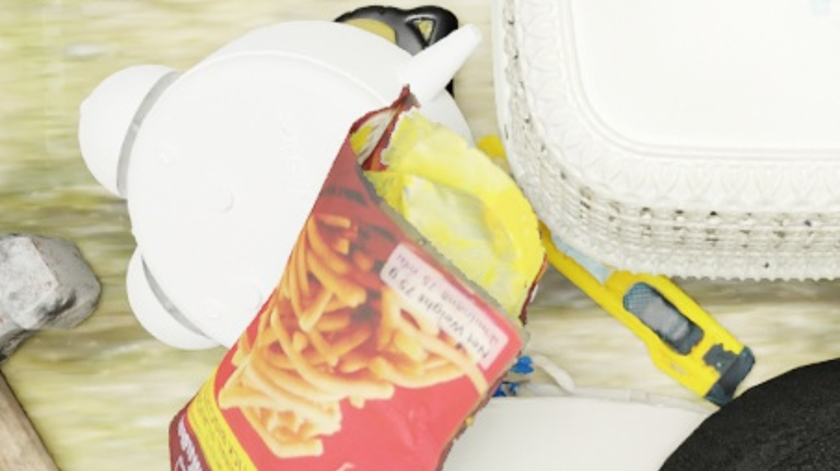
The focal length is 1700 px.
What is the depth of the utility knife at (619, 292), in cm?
67.7
